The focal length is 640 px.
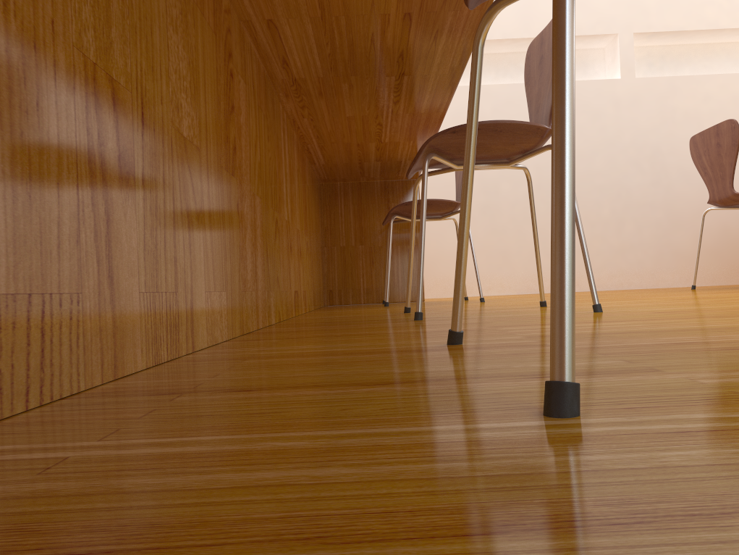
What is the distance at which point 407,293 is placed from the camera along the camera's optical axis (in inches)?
66.1

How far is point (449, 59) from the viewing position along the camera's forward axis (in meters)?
1.39

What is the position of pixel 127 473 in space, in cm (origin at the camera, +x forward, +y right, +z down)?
(24, -9, 7)

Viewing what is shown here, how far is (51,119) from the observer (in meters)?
0.44

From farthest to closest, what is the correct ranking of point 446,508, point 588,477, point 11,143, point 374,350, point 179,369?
point 374,350 > point 179,369 > point 11,143 > point 588,477 > point 446,508

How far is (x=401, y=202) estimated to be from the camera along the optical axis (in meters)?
2.90

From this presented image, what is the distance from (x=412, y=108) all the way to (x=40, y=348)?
148 cm

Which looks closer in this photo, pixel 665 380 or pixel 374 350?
pixel 665 380

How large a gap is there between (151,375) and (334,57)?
978 millimetres

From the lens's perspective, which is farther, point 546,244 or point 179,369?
point 546,244

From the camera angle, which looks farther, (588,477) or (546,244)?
(546,244)

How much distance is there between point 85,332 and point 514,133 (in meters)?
1.04

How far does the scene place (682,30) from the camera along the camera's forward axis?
368 centimetres

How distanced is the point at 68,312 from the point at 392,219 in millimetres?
2047

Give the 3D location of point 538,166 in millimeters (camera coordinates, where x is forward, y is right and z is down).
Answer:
(3669, 964, -635)

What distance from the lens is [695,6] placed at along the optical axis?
3.68 metres

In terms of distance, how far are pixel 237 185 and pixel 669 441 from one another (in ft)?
2.98

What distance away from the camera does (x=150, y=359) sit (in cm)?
62

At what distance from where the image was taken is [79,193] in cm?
48

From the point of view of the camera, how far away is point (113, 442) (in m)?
0.30

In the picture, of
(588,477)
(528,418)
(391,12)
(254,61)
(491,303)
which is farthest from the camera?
(491,303)

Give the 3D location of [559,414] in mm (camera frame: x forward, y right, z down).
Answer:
(307, 91, 65)

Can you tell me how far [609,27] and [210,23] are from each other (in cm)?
336
